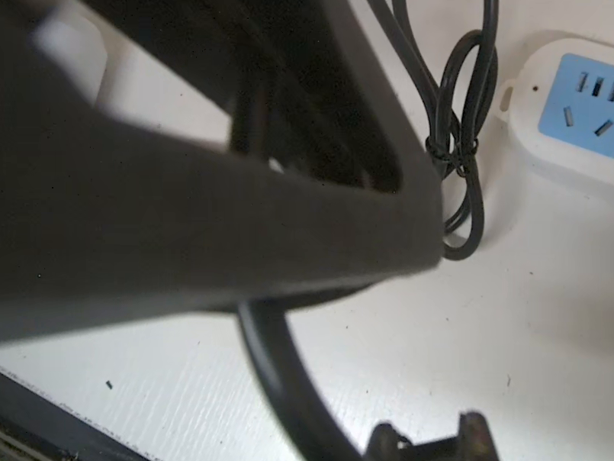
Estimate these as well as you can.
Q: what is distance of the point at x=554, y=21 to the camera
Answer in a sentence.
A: The camera sees the point at x=554, y=21 at a depth of 216 mm.
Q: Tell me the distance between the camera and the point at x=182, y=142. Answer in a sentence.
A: In this image, the depth of the point at x=182, y=142 is roughly 48 mm.
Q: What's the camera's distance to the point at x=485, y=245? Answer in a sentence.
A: The estimated depth of the point at x=485, y=245 from the camera is 216 mm.
